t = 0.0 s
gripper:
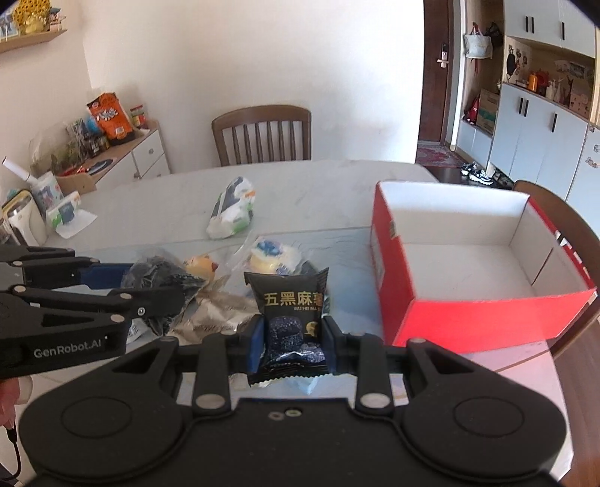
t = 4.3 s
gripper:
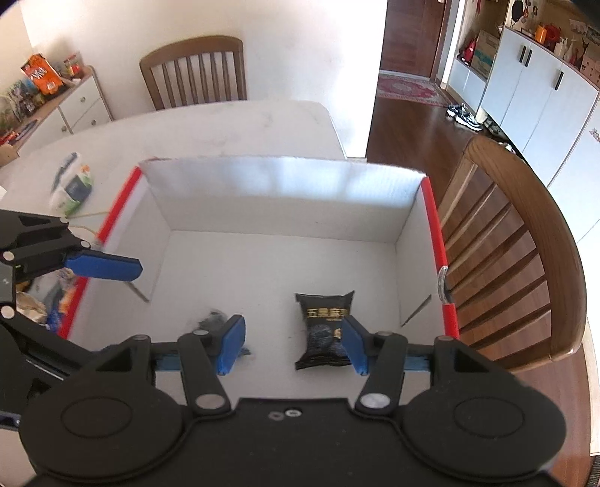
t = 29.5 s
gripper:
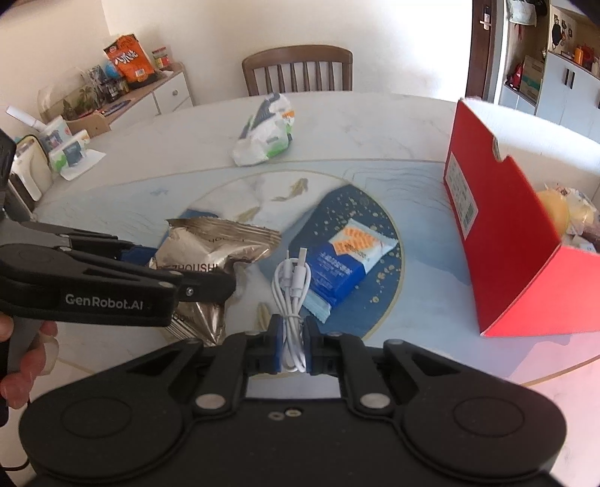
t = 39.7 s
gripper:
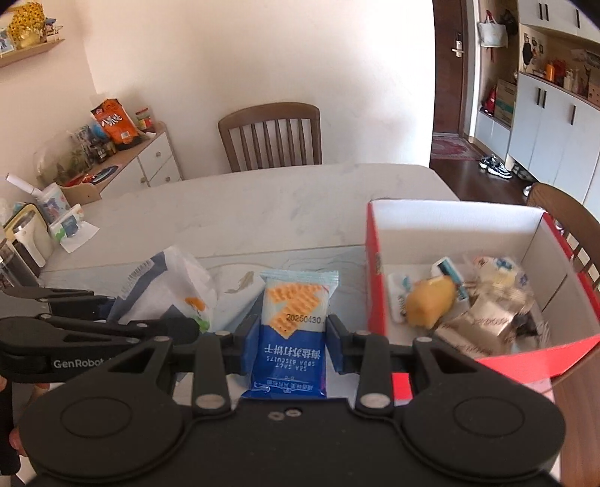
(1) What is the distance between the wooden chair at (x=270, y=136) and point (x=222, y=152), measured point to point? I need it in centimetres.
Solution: About 25.7 cm.
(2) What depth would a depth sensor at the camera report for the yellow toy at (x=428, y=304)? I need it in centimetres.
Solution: 27.5 cm, roughly.
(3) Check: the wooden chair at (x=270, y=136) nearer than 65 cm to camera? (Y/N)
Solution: N
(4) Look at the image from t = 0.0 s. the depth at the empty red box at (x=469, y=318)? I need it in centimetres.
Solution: I'd estimate 22.1 cm.
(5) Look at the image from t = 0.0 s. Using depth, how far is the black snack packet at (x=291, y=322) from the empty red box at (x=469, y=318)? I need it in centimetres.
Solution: 18.8 cm or so.
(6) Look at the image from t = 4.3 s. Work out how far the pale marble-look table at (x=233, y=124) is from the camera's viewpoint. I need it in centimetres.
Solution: Roughly 45.3 cm from the viewpoint.
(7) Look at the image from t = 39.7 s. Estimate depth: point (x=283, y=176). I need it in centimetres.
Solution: 62.8 cm, roughly.
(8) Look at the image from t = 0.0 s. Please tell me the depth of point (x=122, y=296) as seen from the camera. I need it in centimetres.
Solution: Estimated at 12.3 cm.
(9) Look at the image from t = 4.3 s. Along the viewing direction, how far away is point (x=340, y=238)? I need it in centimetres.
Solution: Maybe 31.2 cm.
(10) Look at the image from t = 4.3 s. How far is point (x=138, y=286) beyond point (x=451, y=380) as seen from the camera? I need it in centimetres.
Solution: Looks like 19.5 cm.
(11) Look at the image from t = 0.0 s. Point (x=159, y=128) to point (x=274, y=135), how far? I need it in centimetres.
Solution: Around 58.4 cm, point to point.
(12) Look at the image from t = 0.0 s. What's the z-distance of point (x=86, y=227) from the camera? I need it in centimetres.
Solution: It's 54.8 cm away.
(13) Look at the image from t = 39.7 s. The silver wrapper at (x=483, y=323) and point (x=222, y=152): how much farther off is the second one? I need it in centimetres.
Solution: The gap is 103.5 cm.
